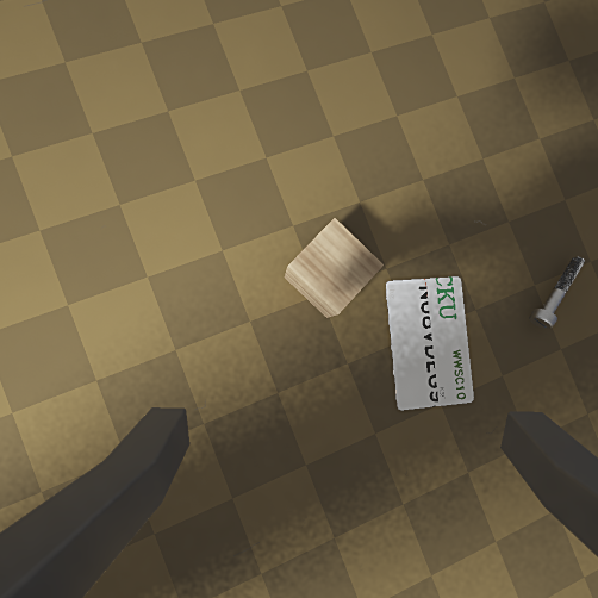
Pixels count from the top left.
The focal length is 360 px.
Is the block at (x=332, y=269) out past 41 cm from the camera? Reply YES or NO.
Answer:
NO
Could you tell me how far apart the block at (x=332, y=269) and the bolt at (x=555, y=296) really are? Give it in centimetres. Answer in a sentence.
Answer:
It's about 16.2 cm.
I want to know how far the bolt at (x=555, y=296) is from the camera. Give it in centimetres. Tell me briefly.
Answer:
Close to 24.1 cm.
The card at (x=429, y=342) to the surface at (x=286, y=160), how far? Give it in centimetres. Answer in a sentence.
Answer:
I'd say 15.6 cm.
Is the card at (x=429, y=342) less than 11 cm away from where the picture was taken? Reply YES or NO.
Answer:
NO
